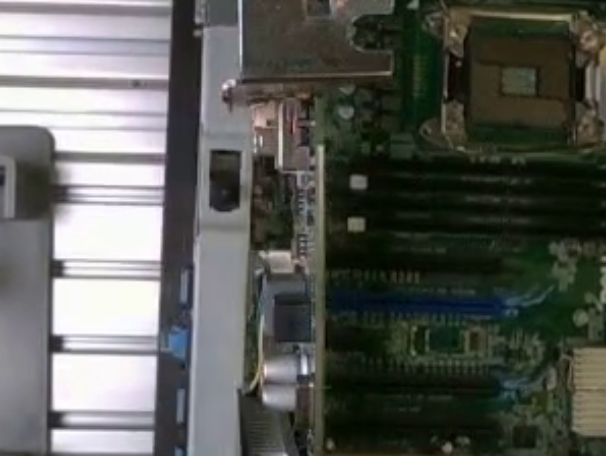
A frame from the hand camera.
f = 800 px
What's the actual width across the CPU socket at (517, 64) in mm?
76 millimetres.
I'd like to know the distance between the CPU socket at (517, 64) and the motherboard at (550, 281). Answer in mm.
114 millimetres.
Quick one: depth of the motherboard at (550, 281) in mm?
413 millimetres.
